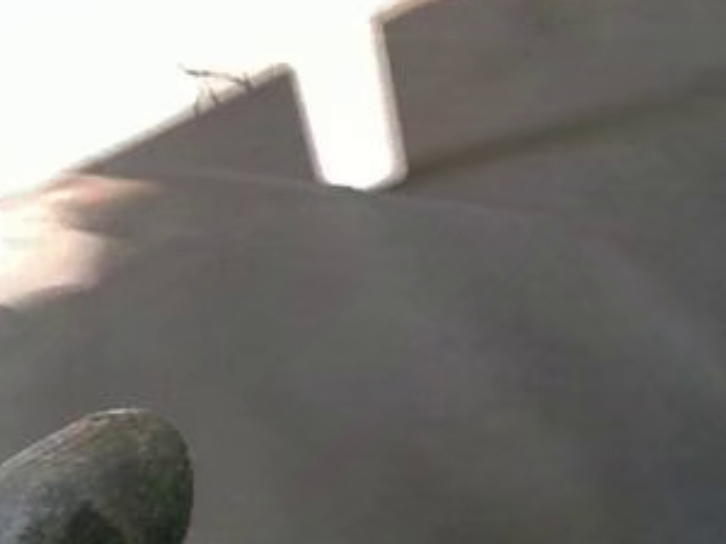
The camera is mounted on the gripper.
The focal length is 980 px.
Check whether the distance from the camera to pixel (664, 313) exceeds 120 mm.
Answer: Yes
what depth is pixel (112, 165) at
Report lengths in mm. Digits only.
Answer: 496
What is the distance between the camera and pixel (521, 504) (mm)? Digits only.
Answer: 219
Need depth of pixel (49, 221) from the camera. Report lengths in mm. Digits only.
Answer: 442
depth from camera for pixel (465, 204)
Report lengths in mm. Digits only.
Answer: 376
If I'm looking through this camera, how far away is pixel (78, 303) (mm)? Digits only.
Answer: 363
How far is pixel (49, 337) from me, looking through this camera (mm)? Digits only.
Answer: 344
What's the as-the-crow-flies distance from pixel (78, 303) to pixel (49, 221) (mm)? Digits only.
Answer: 93
